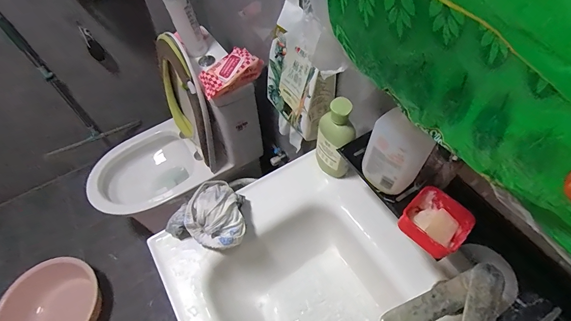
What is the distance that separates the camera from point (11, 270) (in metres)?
1.43

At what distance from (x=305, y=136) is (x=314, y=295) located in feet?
1.21

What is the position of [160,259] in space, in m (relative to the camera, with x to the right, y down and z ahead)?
(-0.252, 0.201, 0.630)

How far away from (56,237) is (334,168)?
4.923 feet

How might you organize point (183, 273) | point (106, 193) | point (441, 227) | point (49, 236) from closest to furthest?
point (441, 227), point (183, 273), point (106, 193), point (49, 236)

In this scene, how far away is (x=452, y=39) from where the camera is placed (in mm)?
202

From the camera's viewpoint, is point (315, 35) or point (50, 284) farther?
point (50, 284)

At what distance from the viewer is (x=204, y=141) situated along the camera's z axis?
1.10 meters

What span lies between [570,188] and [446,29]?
0.413 ft

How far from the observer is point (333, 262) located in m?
0.74

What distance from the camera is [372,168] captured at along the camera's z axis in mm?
513

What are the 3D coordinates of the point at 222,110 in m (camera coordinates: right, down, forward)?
(-0.201, -0.159, 0.990)

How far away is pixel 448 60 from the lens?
0.716 ft

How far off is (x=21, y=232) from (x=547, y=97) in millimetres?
1976

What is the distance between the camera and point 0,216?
148.8cm

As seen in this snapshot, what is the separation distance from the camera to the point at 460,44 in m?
0.20

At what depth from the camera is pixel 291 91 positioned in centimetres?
75.3

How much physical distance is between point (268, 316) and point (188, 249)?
0.22 meters

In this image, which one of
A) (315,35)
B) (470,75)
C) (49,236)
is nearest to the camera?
(470,75)

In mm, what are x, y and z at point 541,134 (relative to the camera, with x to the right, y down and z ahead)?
(150, -15, 182)

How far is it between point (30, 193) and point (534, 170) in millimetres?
1978

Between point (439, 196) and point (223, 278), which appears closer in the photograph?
point (439, 196)

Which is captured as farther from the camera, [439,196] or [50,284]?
[50,284]
